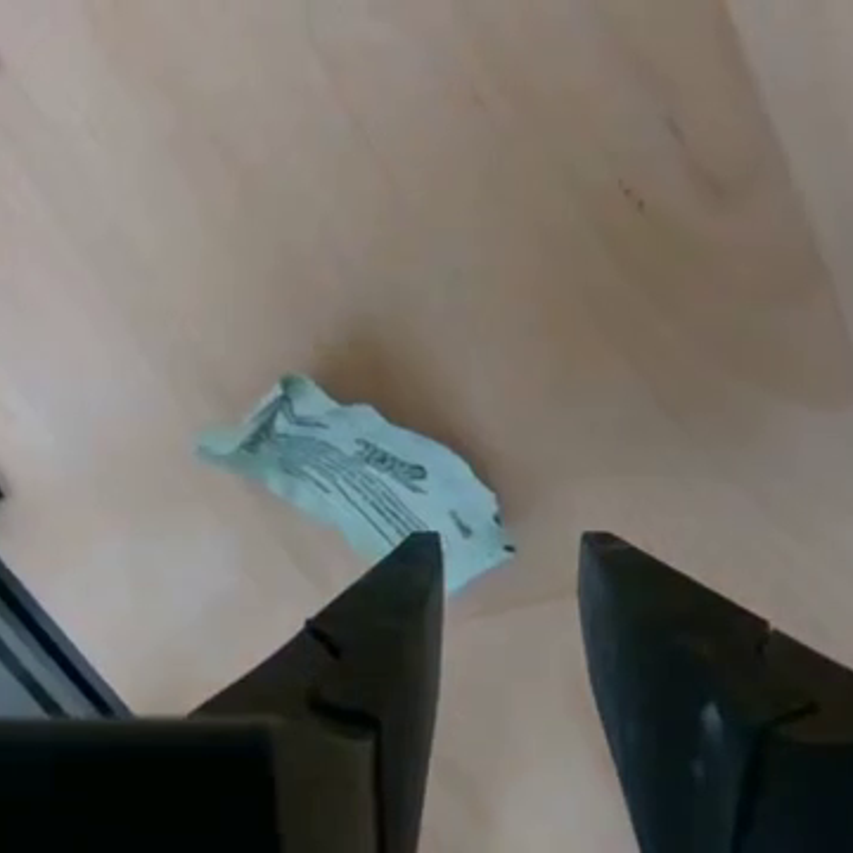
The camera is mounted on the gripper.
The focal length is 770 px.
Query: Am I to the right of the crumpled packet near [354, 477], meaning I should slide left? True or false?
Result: True.
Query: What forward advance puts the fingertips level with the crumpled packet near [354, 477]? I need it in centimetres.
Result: About 3 cm.
